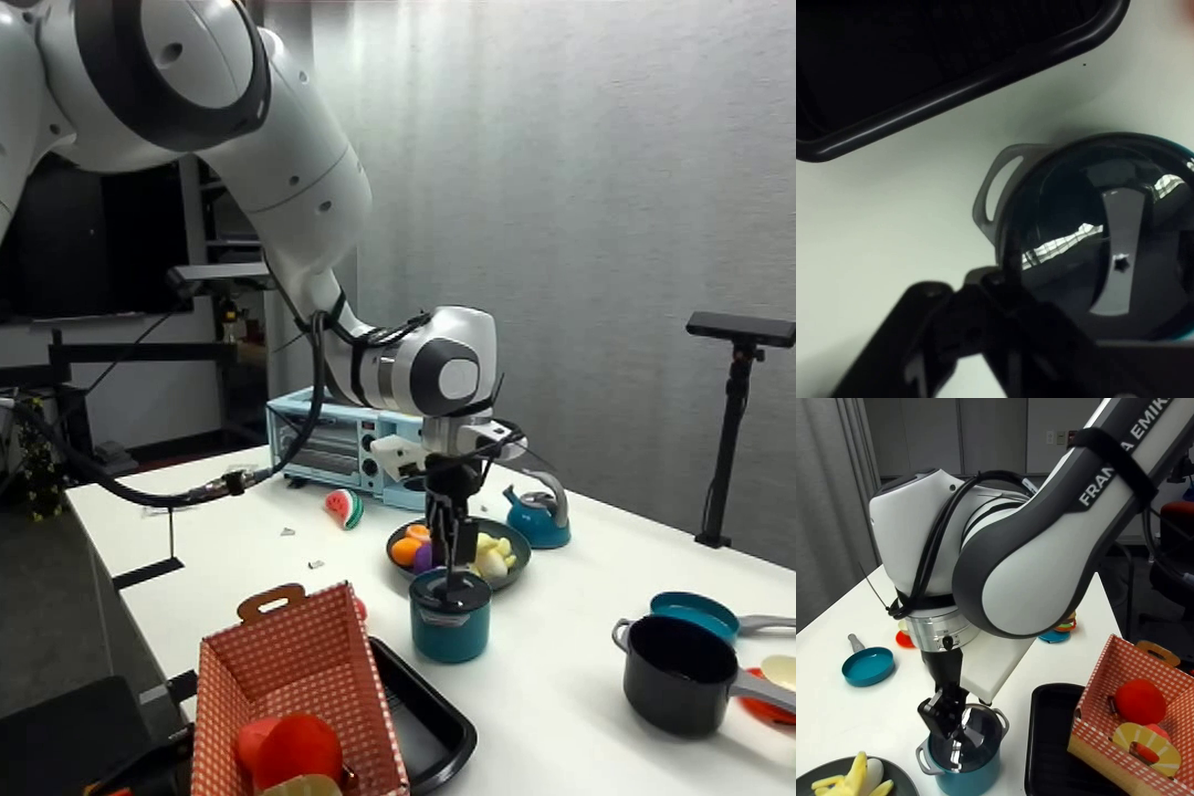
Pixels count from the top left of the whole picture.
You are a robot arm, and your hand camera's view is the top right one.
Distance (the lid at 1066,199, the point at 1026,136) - 4 inches.
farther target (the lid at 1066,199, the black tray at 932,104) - The black tray.
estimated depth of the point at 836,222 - 12 inches.
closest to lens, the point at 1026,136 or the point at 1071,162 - The point at 1071,162.
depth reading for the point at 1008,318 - 4 inches.
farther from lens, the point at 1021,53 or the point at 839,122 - The point at 839,122.
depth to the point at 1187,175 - 7 inches.
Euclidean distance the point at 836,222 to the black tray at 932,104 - 5 inches.
